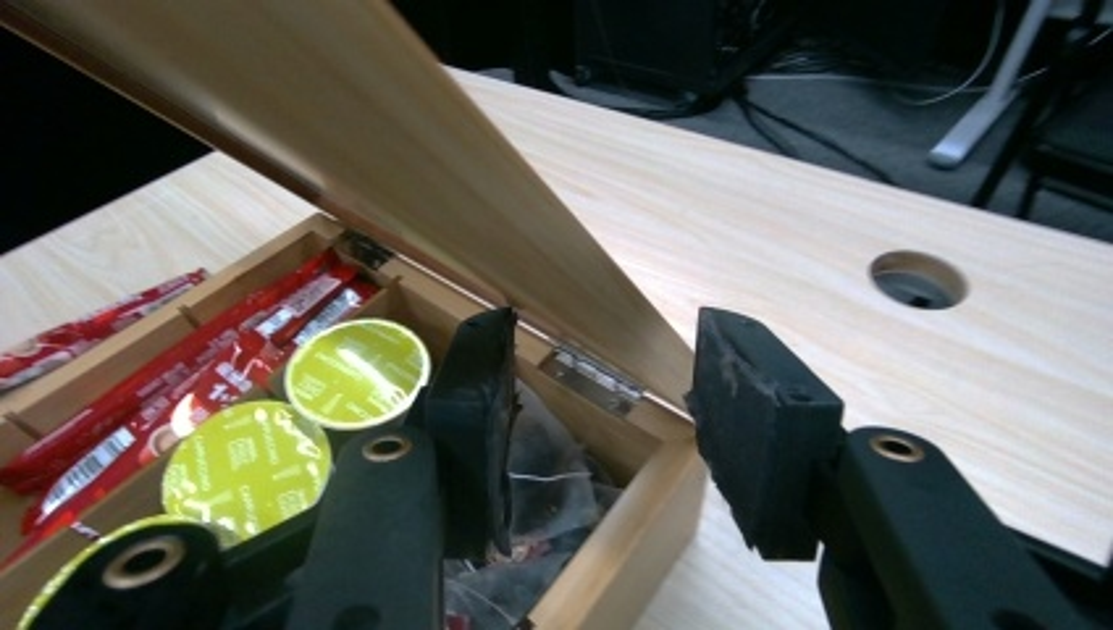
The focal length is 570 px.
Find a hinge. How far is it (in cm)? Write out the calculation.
Pixel: (591, 379)
Opposite edges: (552, 355), (633, 404)
Apparent span = √((633 - 552)² + (404 - 355)²) = 95 px
True span ≈ 3.6 cm
Depth = focal length · true span / apparent span = 570 · 3.6 / 95 = 21.6 cm
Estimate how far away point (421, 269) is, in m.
0.253
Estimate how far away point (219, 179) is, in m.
0.484
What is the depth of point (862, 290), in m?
0.323
